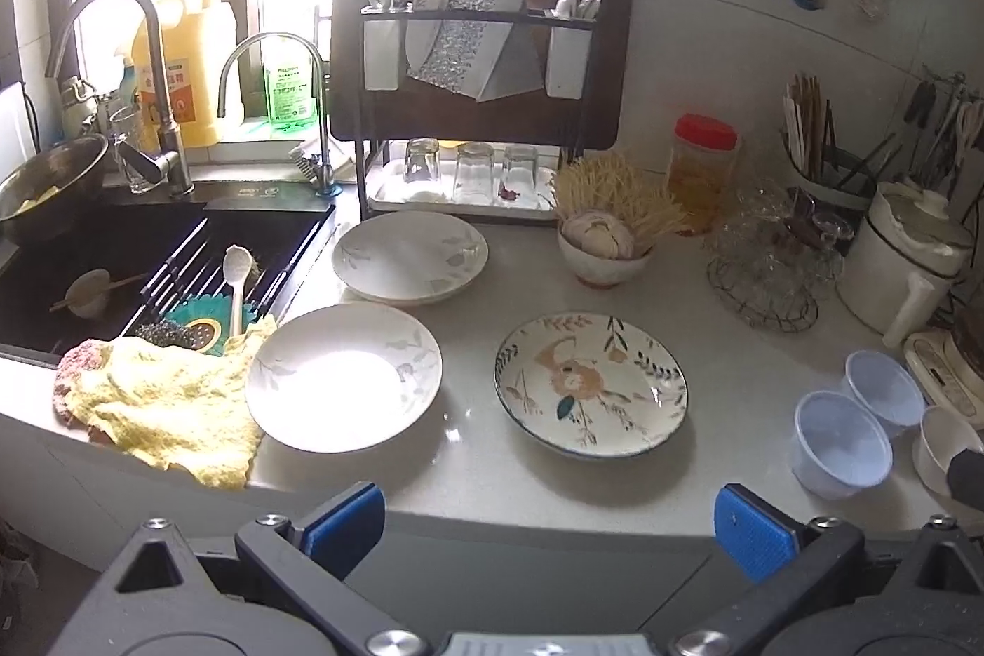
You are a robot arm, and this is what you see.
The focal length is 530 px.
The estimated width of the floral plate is 176 mm.
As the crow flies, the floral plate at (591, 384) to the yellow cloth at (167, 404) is 402 mm.
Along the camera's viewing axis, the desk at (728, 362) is 542 mm out.
